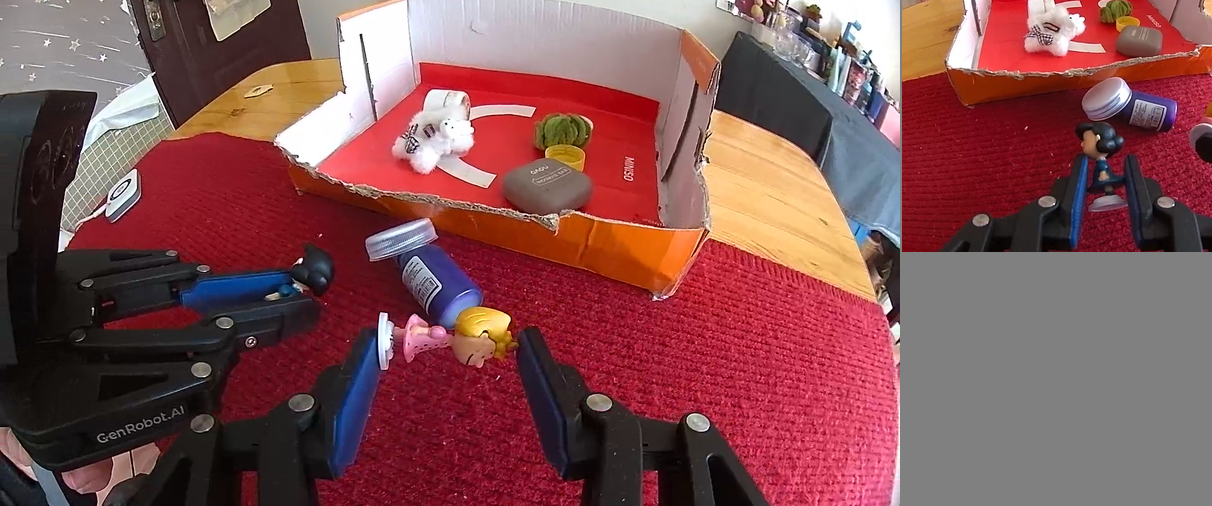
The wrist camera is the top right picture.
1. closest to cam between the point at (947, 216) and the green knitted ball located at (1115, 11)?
the point at (947, 216)
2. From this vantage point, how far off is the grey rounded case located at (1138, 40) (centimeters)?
roughly 20.4 centimeters
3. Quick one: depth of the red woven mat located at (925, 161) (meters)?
roughly 0.162 meters
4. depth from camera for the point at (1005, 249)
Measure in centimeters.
roughly 7.7 centimeters
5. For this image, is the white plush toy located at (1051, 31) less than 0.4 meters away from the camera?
yes
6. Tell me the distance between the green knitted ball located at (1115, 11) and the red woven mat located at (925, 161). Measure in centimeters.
roughly 26.4 centimeters
